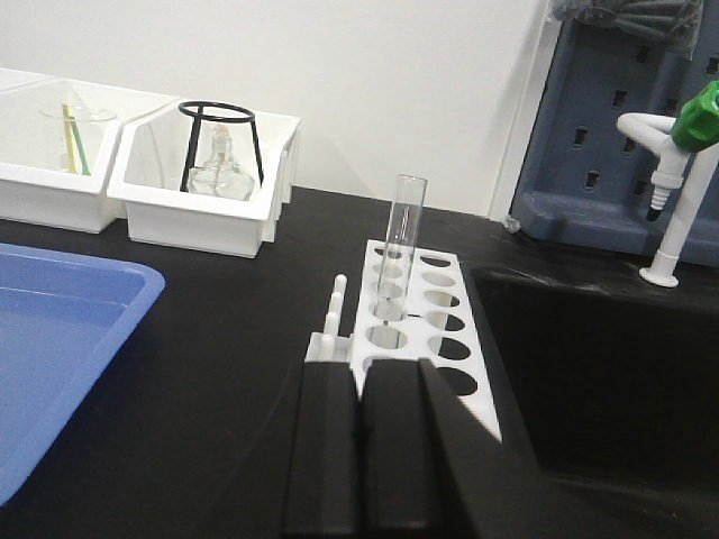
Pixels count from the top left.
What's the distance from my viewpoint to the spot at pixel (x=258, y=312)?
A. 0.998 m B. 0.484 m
B

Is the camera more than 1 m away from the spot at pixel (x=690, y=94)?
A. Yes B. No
B

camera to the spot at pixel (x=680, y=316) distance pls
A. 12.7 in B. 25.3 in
B

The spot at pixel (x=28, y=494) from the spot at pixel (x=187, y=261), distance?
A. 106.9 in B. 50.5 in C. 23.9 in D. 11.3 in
D

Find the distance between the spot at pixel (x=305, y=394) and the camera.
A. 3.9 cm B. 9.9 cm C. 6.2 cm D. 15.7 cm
B

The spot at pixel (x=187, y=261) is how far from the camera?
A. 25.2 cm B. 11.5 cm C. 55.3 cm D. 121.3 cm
C

